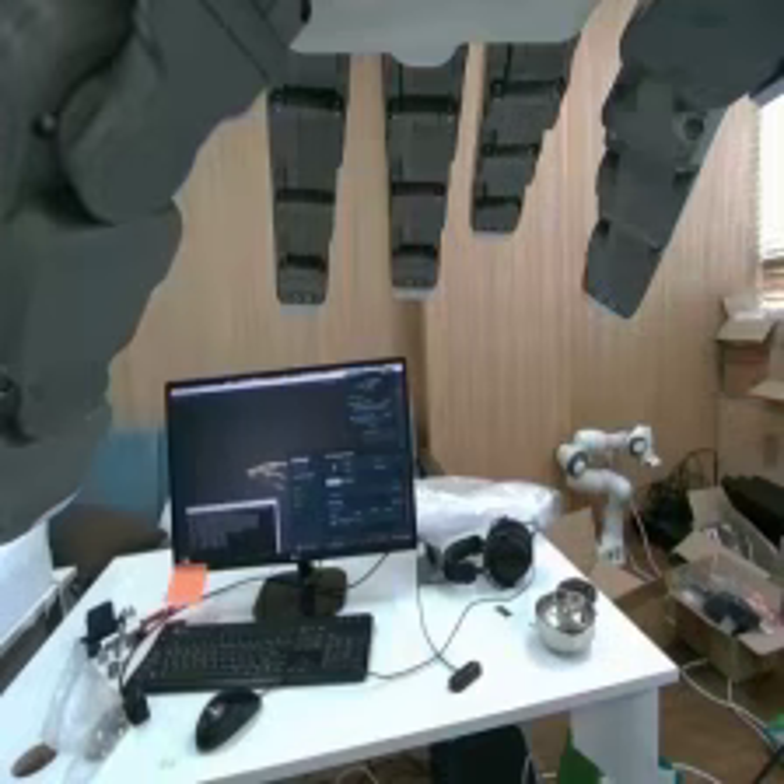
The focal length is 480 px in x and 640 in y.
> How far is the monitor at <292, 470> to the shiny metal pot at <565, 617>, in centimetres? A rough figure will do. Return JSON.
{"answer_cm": 60}
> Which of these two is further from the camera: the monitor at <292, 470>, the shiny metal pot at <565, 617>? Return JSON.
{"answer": "monitor"}
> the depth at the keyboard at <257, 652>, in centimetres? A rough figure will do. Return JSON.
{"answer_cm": 91}
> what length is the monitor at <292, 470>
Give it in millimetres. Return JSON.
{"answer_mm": 532}
